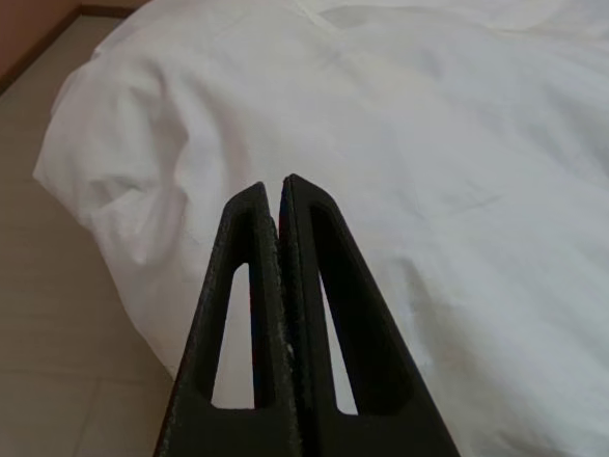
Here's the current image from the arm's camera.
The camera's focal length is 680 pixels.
[request] How far apart, point to point, are the surface at <418, 280> and the surface at <188, 274>, in m?
[reply] 0.146
[request] How far apart, point to point, are the surface at <164, 134> and the surface at <160, 103>, in m?
[reply] 0.026
[request] How far apart, point to point, are the surface at <363, 80> and the surface at <201, 106>, in m?
[reply] 0.112
[request] depth of the surface at <164, 134>
[m]
[reply] 0.480
[request] Along the viewing direction, how far away is the surface at <97, 418>, in m?
[reply] 0.939
[request] Measured from the camera, is the surface at <201, 106> farther than the surface at <418, 280>?
[reply] Yes.
[request] In this picture, how far from the camera is the surface at <160, 103>, in m?
[reply] 0.488
[request] I want to know how far the surface at <188, 274> is from the camera. [m]
[reply] 0.436
